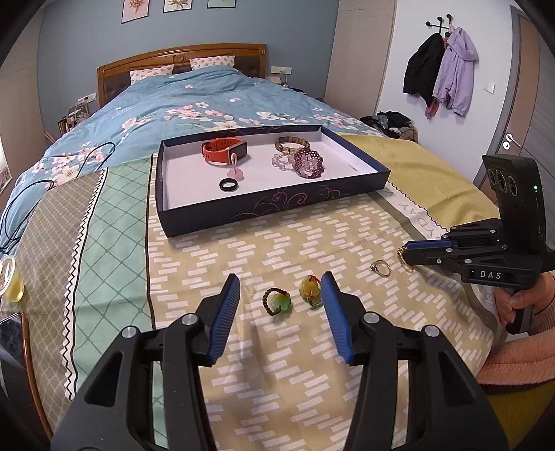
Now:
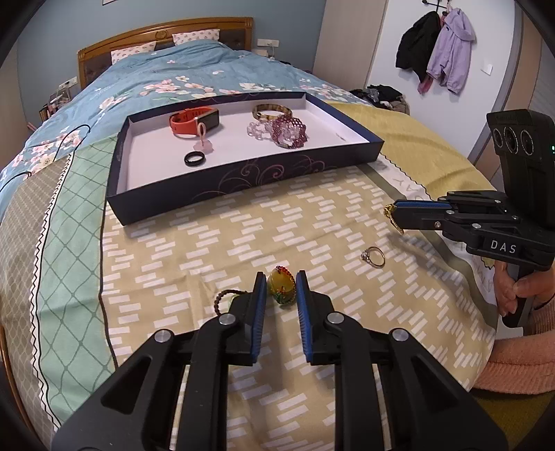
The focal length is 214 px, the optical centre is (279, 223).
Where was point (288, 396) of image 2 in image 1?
[313, 376]
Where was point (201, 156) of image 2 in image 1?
[234, 183]
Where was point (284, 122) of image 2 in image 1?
[304, 154]
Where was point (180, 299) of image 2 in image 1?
hidden
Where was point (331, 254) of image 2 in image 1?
[346, 266]
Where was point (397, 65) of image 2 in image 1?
[405, 90]
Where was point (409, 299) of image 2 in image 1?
[411, 302]
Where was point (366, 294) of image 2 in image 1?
[375, 296]
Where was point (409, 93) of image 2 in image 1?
[416, 119]
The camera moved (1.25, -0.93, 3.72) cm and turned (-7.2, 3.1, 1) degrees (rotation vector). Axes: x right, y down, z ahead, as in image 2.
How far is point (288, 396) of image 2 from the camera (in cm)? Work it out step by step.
In image 1: (313, 376)
Lens distortion: too large to triangulate
Depth: about 8.8 cm
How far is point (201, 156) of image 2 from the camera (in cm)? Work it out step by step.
In image 1: (234, 183)
Lens distortion: too large to triangulate
Depth: about 21.1 cm
